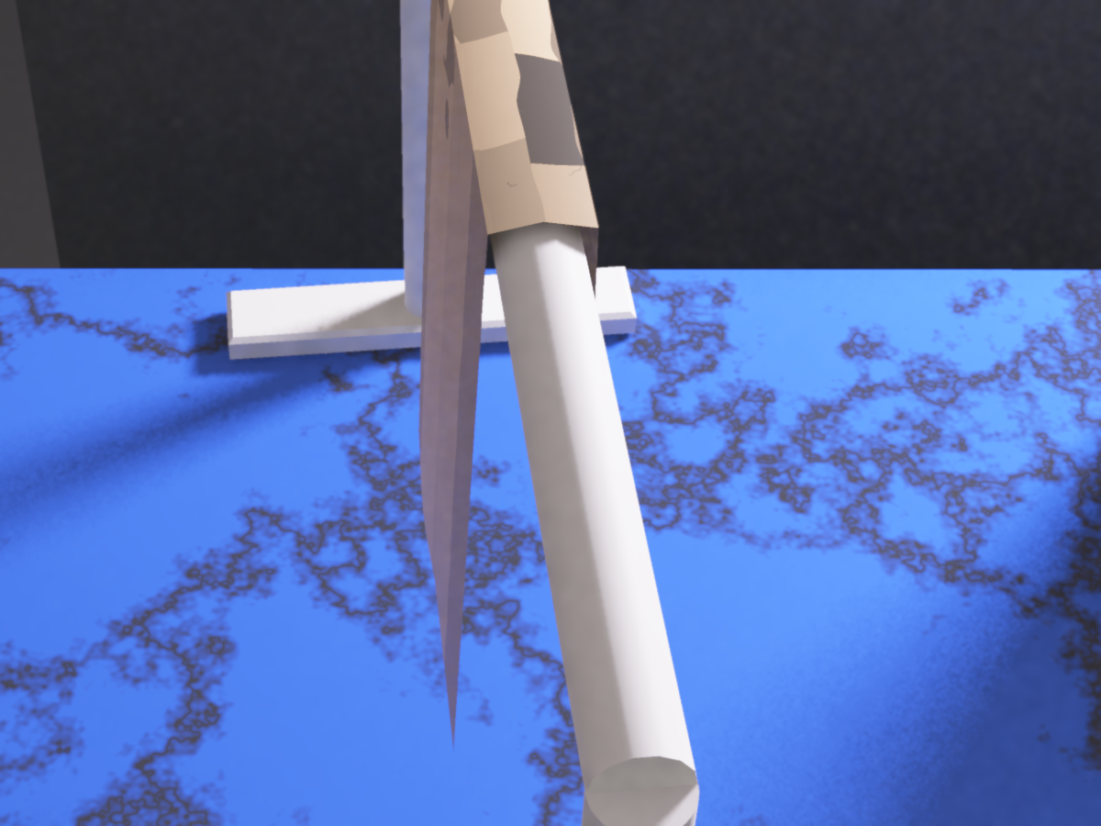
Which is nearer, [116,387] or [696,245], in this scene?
[116,387]

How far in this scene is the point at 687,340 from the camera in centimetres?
87.6

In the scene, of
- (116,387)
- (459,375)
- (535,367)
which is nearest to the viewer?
(535,367)

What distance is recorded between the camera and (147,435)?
829 millimetres

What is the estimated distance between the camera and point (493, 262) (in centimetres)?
112.2

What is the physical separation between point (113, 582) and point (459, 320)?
272 millimetres

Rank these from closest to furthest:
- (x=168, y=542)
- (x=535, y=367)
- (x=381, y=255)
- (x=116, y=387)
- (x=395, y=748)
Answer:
(x=535, y=367), (x=395, y=748), (x=168, y=542), (x=116, y=387), (x=381, y=255)

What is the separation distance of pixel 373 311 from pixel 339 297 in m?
0.016

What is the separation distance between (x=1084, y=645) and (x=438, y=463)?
0.269 m

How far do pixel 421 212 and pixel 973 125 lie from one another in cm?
36.1

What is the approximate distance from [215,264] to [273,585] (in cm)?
36.8

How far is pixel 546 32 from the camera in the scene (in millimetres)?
539

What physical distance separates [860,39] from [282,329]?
33.6 centimetres

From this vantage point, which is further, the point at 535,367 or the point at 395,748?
the point at 395,748

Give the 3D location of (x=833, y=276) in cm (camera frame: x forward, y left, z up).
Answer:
(90.5, -11.7, 5.6)

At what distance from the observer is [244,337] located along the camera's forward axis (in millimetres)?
851

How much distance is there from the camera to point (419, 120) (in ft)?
2.594

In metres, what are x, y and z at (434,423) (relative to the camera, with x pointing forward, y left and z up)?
(0.640, 0.034, -0.003)

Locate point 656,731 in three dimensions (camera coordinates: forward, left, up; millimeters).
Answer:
(397, -19, -57)

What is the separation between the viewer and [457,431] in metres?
0.574

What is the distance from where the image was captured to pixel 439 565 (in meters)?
0.649

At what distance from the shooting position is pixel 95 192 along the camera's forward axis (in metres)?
1.079

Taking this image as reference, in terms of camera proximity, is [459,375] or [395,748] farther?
[395,748]
